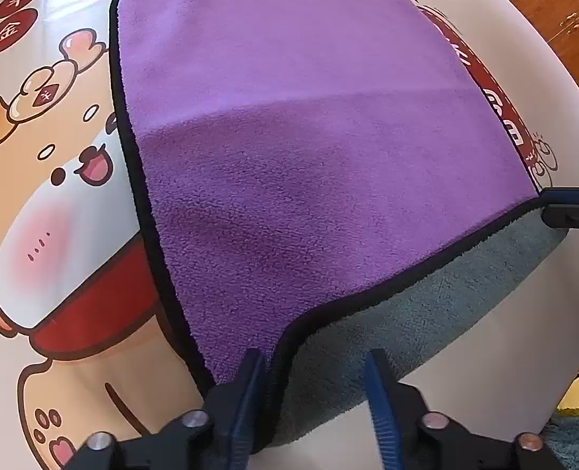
what is distance of the point at (402, 400) to the camera
A rough figure will do. Tell me briefly.
The point at (402, 400) sits about 8 cm away.

what is distance of the point at (486, 29) to the camera
A rough figure will do. Tell me briefly.
The point at (486, 29) sits about 32 cm away.

what is distance of the point at (95, 178) to the camera
A rough figure will do. Tell me briefly.
The point at (95, 178) sits about 14 cm away.

what is distance of the point at (316, 292) to the camera
A rough figure will do. Tell me briefly.
The point at (316, 292) sits about 14 cm away.

what is distance of the point at (490, 74) to the camera
A rough figure will do. Tell me briefly.
The point at (490, 74) sits about 27 cm away.

